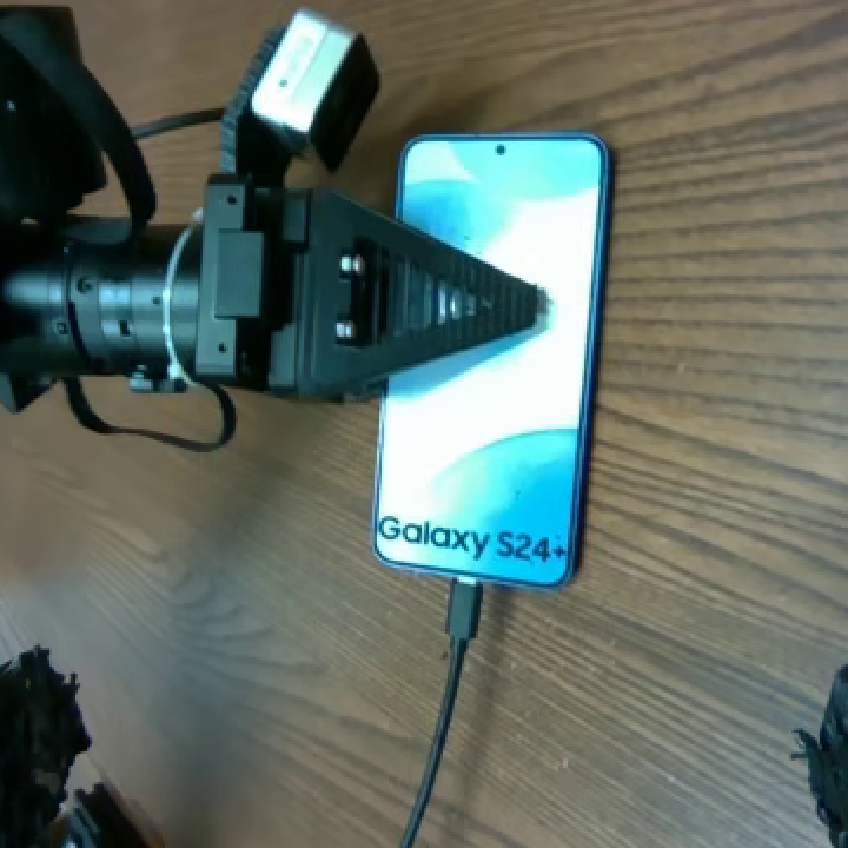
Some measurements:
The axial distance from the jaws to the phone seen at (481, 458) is 180mm.
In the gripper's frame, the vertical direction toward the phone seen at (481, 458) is down.
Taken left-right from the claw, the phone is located 8mm right.
